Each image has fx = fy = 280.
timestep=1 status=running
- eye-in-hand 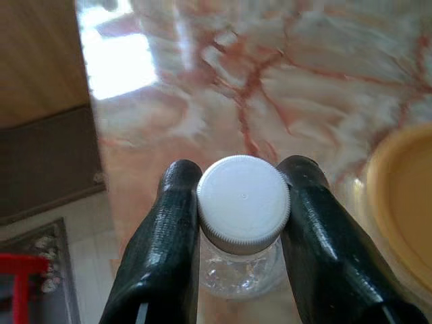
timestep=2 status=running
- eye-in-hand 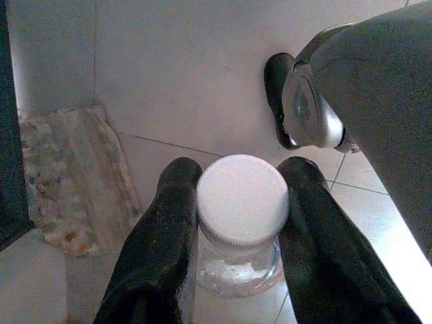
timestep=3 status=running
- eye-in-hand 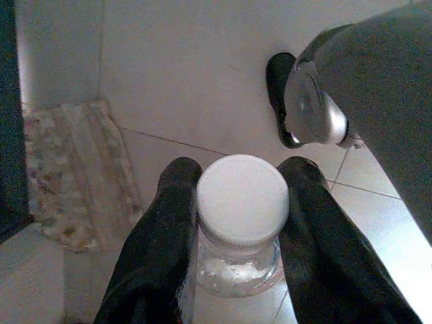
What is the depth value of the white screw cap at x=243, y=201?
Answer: 7.8 cm
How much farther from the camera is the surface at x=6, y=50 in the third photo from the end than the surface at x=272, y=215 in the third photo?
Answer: 88.2 cm
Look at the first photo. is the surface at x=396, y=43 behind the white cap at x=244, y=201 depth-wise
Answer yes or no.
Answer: yes
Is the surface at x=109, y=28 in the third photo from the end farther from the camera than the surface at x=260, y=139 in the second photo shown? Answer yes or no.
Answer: no
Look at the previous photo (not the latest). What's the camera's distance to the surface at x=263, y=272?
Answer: 10.2 cm
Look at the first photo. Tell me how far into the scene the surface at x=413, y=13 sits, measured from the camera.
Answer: 34.6 cm
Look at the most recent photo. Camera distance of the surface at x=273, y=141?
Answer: 59.2 cm
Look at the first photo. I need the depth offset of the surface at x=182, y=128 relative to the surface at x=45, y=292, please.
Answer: -62.7 cm
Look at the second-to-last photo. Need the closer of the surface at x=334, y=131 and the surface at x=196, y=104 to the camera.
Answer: the surface at x=334, y=131
